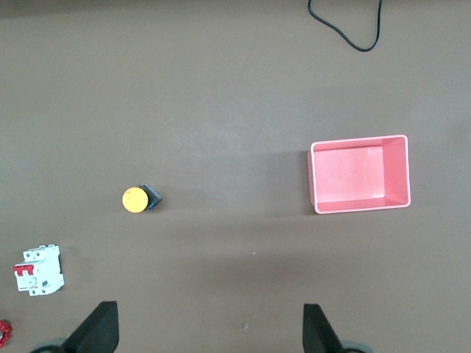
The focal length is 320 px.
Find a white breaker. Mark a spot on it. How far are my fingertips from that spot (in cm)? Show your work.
Where the fingertips would meet: at (213, 311), depth: about 16.4 cm
White breaker: at (37, 272), depth: about 51.4 cm
Ahead = object depth - fingertip depth = 51.4 - 16.4 = 35.0 cm
Right of the fingertips: about -31.2 cm
Down from the fingertips: about 6.5 cm
Distance = sqrt(ahead^2 + right^2 + down^2) = sqrt(35.0^2 + (-31.2)^2 + 6.5^2) = 47.3 cm
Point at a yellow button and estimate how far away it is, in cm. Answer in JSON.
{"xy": [139, 200], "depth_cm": 47.0}
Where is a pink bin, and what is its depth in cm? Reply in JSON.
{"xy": [361, 174], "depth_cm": 54.2}
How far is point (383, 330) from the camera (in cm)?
55.8
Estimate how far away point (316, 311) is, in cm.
13.7
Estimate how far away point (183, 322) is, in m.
0.571
